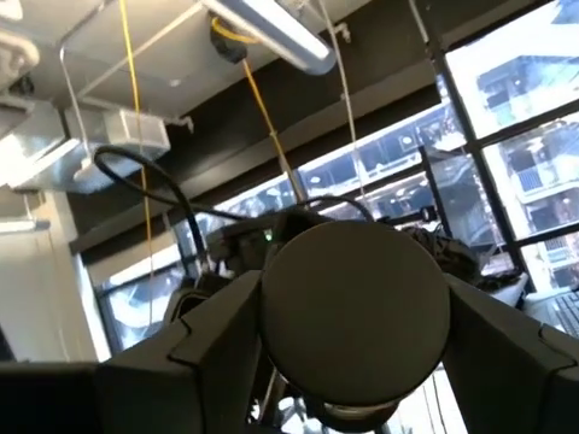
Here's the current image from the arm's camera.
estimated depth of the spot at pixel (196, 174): 3877 millimetres.
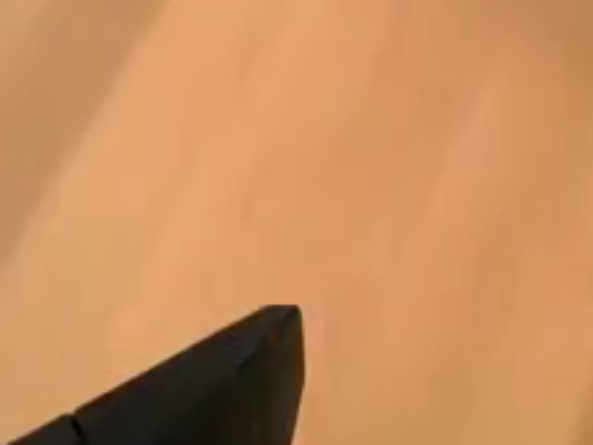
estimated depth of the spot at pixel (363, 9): 391 millimetres.
